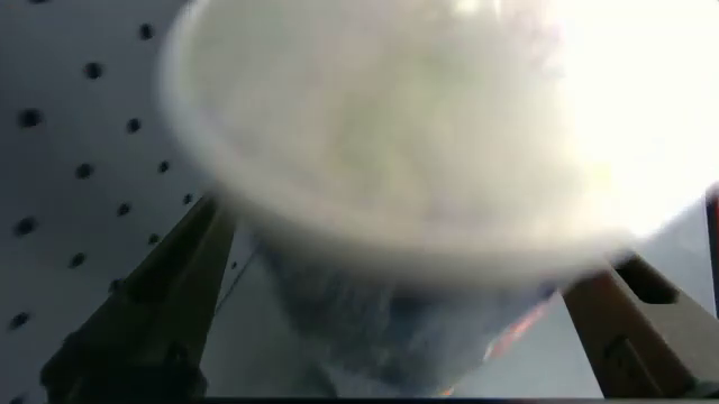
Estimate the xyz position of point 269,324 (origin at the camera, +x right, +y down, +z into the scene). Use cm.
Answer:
(-5.6, 7.2, 22.9)

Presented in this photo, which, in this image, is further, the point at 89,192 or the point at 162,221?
the point at 162,221

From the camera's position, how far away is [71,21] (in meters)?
0.118

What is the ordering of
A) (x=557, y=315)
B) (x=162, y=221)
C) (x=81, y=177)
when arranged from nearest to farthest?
(x=81, y=177)
(x=162, y=221)
(x=557, y=315)

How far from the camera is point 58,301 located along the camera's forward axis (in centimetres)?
13.9

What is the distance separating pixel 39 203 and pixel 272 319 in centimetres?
14.0

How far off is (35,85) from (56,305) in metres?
0.080

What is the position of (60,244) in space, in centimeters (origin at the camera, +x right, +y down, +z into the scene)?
(-10.9, 1.3, 13.4)

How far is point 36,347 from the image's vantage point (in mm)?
136

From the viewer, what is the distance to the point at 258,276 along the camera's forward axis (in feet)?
0.825

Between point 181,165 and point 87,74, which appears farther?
point 181,165

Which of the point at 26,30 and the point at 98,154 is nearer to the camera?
the point at 26,30

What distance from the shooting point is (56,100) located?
12.0cm

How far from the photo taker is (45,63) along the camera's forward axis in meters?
0.114

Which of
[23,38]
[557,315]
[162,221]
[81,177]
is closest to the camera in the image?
[23,38]

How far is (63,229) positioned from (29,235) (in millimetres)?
10

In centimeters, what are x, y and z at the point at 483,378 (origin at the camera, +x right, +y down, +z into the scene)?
(7.0, 9.5, 20.5)

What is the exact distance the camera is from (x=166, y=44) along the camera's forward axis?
0.497ft

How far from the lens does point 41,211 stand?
0.125 meters

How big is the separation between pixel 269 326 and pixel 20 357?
0.119 metres

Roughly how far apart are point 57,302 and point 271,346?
0.113 meters

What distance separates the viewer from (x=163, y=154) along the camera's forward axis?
16.6cm
